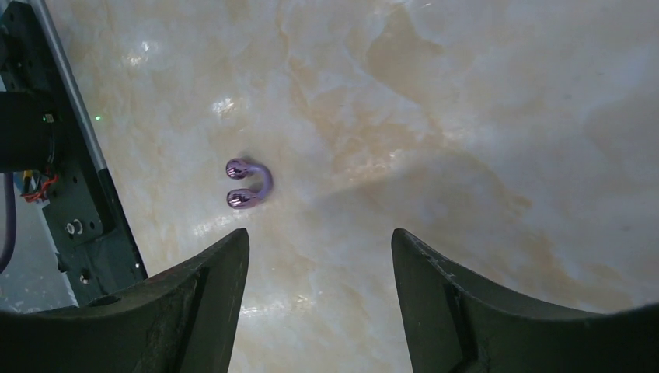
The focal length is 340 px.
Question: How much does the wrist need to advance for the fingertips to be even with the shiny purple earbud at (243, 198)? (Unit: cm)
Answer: Approximately 3.6 cm

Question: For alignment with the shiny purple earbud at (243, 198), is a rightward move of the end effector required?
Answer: Nope

